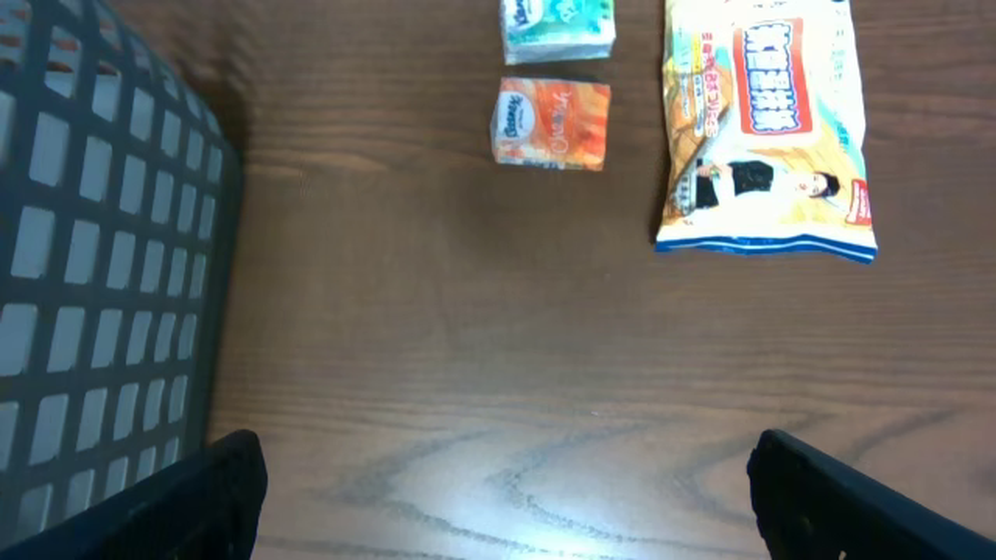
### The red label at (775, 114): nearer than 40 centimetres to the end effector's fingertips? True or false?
True.

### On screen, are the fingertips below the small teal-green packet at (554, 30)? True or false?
True.

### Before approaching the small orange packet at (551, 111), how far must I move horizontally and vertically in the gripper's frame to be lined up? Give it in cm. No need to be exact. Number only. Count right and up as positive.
[3, 3]

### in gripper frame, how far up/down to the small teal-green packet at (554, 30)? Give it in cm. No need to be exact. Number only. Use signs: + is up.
7

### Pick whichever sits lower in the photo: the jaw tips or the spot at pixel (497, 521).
The spot at pixel (497, 521).

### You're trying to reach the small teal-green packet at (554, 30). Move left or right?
right

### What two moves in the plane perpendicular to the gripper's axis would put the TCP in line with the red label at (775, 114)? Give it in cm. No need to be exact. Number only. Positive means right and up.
[17, 3]

